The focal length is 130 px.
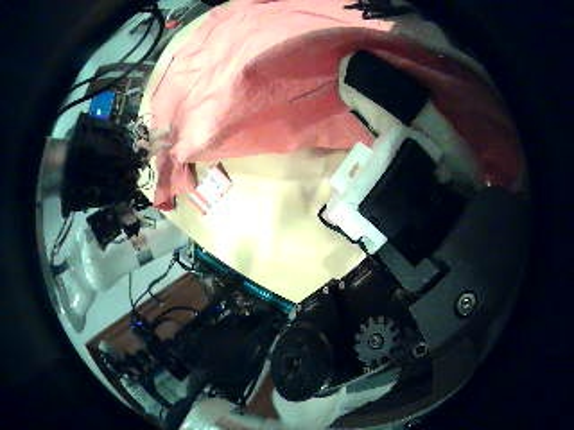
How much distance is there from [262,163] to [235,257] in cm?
15.9

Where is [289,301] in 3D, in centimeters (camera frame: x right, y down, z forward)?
(1.6, 20.0, 26.2)

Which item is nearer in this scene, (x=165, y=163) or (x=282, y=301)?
(x=165, y=163)

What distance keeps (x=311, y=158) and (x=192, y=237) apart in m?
0.281

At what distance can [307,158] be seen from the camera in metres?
0.135

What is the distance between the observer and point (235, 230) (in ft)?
0.655

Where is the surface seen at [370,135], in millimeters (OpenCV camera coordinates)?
(82, -71, 100)

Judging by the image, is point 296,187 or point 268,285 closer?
point 296,187

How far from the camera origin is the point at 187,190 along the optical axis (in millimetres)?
214

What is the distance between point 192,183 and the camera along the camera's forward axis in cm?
20.5

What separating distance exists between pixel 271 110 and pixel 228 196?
0.127m

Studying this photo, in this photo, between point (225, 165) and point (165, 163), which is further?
point (165, 163)

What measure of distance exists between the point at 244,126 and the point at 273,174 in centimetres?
7.1

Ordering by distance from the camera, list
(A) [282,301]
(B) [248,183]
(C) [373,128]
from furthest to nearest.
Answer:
(A) [282,301], (B) [248,183], (C) [373,128]

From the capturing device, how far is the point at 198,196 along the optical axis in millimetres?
216

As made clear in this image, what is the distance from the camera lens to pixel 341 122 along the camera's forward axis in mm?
107

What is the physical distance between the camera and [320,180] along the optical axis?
5.35 inches

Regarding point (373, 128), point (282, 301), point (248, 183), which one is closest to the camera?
point (373, 128)

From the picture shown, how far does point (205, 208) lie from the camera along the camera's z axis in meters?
0.216

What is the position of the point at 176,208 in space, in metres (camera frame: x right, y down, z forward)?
(-0.241, -0.006, 0.260)

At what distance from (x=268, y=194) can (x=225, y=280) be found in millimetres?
298

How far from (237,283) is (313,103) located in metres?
0.387

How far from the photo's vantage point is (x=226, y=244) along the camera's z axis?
0.218 m
